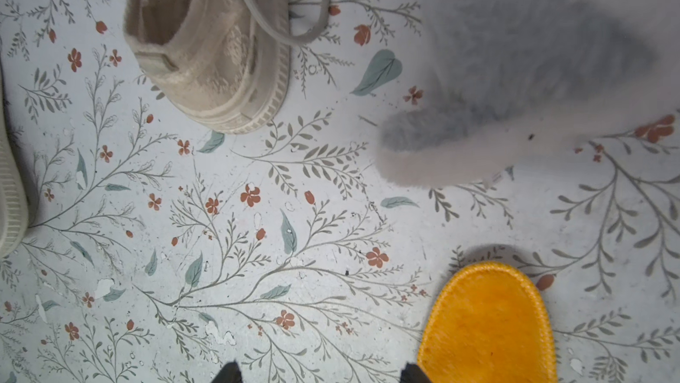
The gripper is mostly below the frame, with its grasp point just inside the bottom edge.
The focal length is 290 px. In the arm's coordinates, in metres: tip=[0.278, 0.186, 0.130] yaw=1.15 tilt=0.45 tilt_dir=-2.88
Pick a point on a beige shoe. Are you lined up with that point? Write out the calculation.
Beige shoe: at (207, 36)
Going straight down, the gripper lands at: (371, 272)
Gap right in the picture ≈ -0.071 m
Gap up in the picture ≈ 0.125 m
Picture right, in the arm's axes = (cos(yaw), sin(yaw)) = (cos(1.15), sin(1.15)) = (0.408, 0.913)
Picture up, in the arm's axes = (-sin(yaw), cos(yaw)) = (-0.913, 0.408)
Move = gap right * picture right + gap up * picture up = -0.071 * (0.408, 0.913) + 0.125 * (-0.913, 0.408) = (-0.143, -0.014) m
New position = tip + move = (0.278, 0.186) + (-0.143, -0.014) = (0.135, 0.172) m
Length of the move = sqrt((-0.143)^2 + (-0.014)^2) = 0.144 m
Lined up (within 0.02 m)? 0.144 >= 0.02, so no
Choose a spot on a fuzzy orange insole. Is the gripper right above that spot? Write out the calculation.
Fuzzy orange insole: at (487, 352)
Going straight down, the gripper lands at: (371, 272)
Gap right in the picture ≈ 0.076 m
Gap up in the picture ≈ -0.040 m
Picture right, in the arm's axes = (cos(yaw), sin(yaw)) = (cos(1.15), sin(1.15)) = (0.408, 0.913)
Picture up, in the arm's axes = (-sin(yaw), cos(yaw)) = (-0.913, 0.408)
Move = gap right * picture right + gap up * picture up = 0.076 * (0.408, 0.913) + (-0.040) * (-0.913, 0.408) = (0.068, 0.053) m
New position = tip + move = (0.278, 0.186) + (0.068, 0.053) = (0.346, 0.239) m
Length of the move = sqrt(0.068^2 + 0.053^2) = 0.086 m
Lined up (within 0.02 m)? 0.086 >= 0.02, so no
